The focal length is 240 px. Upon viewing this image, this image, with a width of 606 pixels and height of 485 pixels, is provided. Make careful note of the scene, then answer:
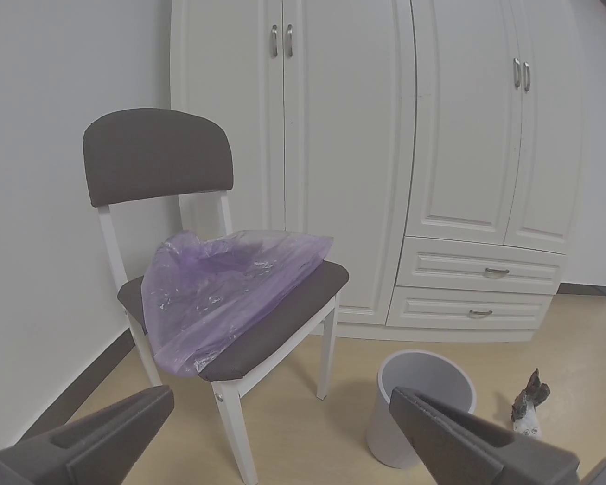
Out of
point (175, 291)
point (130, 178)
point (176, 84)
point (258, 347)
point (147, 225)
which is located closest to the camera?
point (258, 347)

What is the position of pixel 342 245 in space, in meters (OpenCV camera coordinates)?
(0.135, 0.008, 0.816)

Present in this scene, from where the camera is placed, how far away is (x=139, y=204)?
2.731 feet

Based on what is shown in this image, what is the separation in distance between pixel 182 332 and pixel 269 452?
48.2 centimetres

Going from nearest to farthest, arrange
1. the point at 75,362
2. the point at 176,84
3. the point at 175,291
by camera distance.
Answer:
the point at 175,291, the point at 75,362, the point at 176,84

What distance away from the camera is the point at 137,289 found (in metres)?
0.393

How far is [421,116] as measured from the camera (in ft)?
2.180

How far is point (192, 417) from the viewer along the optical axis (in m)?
0.537

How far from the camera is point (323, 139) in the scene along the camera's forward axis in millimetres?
718

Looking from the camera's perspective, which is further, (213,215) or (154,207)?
(154,207)

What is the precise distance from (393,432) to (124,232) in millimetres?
1050

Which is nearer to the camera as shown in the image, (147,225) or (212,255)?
(212,255)

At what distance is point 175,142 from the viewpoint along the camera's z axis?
19.85 inches

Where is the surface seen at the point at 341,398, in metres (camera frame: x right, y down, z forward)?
(0.130, 0.476, 0.648)

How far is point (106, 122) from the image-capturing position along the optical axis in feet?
1.205

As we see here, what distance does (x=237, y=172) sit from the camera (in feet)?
2.536

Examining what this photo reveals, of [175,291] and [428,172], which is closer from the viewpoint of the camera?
[175,291]

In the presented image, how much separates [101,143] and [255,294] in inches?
16.74

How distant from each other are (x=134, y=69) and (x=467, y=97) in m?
1.187

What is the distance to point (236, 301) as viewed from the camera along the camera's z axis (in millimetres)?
318

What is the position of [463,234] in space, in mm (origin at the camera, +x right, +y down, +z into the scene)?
(554, -39, 756)

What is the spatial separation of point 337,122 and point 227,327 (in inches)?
26.22

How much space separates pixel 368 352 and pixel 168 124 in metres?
0.976
